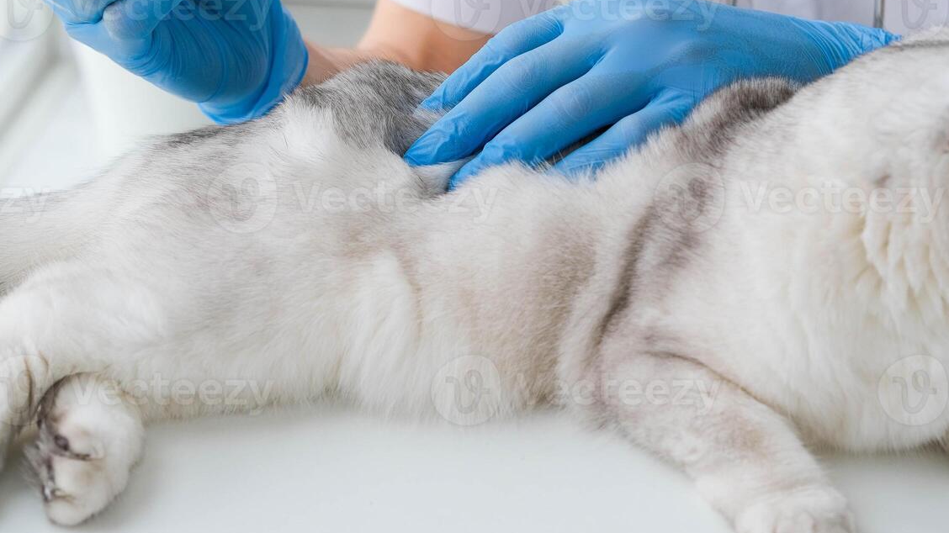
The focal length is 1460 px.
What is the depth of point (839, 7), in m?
0.639
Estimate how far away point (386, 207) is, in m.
0.463
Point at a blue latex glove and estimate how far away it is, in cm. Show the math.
Pixel: (616, 75)
Edge pixels: (405, 156), (890, 34)
Size in the image = √((890 − 405)² + (156 − 34)²) = 500 px
Actual size ≈ 17.7 cm
Depth = focal length × actual size ÷ size in the image = 1460 × 17.7 ÷ 500 = 51.7 cm
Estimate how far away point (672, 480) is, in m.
0.417
